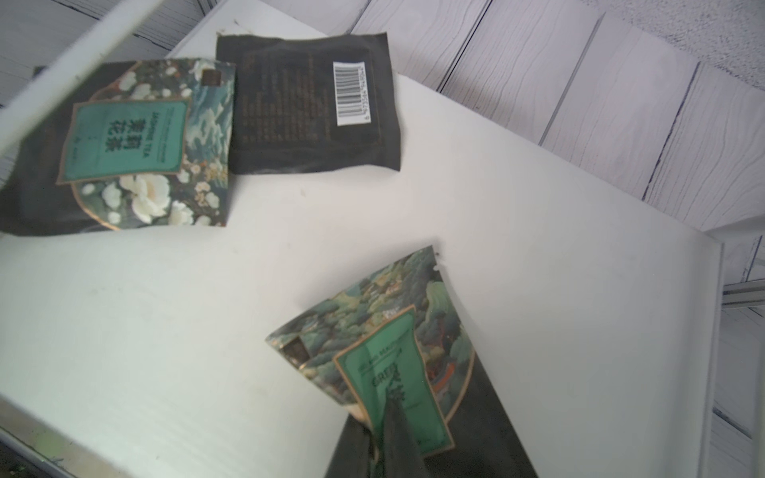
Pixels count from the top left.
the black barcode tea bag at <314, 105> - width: 0.077 m.
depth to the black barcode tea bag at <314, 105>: 0.132 m.
